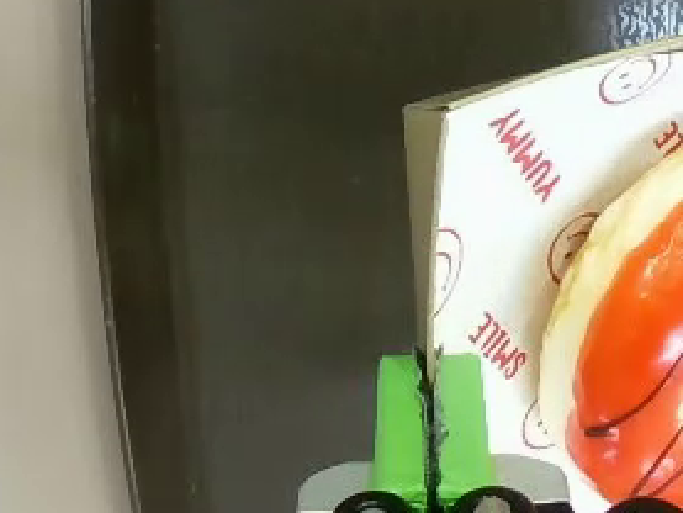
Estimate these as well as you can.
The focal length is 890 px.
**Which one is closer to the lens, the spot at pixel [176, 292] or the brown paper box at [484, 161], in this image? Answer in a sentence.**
When the spot at pixel [176, 292] and the brown paper box at [484, 161] are compared by distance to the camera, the closer is the brown paper box at [484, 161].

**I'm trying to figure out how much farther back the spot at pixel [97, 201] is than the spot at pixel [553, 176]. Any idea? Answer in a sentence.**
Subtracting the depth of the spot at pixel [553, 176] from that of the spot at pixel [97, 201] gives 12.0 cm.

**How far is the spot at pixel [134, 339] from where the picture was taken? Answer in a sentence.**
Seen from the camera, the spot at pixel [134, 339] lies at a depth of 29.9 cm.

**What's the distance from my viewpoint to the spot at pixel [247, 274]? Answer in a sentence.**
In this image, the depth of the spot at pixel [247, 274] is roughly 30.6 cm.

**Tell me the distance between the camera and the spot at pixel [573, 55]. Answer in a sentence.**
In camera coordinates, the spot at pixel [573, 55] has a depth of 28.1 cm.

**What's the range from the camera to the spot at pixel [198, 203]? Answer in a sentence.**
Measured from the camera, the spot at pixel [198, 203] is 29.6 cm away.

